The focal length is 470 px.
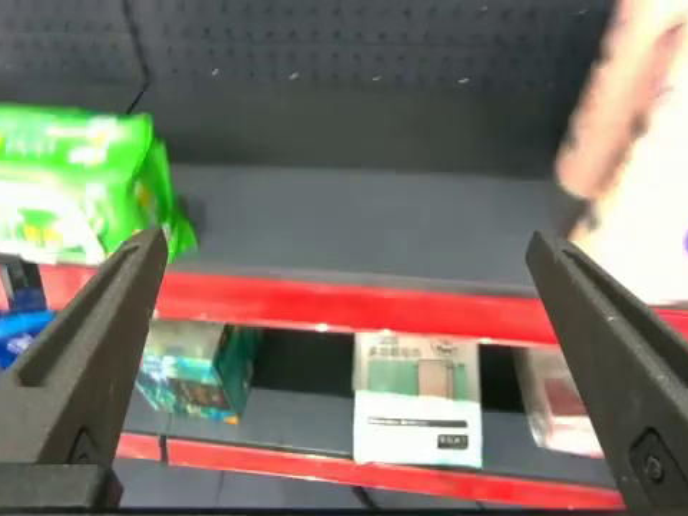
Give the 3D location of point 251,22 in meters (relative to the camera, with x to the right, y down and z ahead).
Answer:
(-0.102, -0.259, 0.517)

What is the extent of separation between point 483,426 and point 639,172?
1.679ft

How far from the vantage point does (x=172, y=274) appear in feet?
1.22

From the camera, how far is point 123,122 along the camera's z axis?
1.075 feet

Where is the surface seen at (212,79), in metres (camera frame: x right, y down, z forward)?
(-0.159, -0.215, 0.564)

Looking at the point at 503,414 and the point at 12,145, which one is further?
the point at 503,414

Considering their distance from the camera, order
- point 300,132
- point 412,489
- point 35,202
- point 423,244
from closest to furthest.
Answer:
point 35,202 < point 423,244 < point 300,132 < point 412,489

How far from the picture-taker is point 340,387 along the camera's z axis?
2.405ft

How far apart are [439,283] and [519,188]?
145 mm

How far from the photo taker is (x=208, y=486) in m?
0.95

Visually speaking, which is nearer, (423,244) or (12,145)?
(12,145)

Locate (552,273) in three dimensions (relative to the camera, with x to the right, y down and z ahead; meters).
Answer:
(0.052, 0.004, 0.122)

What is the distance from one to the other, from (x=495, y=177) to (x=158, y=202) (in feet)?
1.00

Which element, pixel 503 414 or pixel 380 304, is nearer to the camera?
pixel 380 304

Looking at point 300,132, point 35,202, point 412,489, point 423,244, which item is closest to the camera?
point 35,202

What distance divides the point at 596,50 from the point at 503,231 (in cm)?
25.8

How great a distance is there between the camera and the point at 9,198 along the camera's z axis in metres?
0.30

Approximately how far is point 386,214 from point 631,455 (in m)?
0.34

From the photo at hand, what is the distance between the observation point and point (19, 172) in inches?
11.75

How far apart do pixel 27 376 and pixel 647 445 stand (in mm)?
110

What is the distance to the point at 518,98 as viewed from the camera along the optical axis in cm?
54.1

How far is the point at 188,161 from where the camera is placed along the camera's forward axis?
46.7 cm

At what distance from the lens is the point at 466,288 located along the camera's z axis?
36.5cm
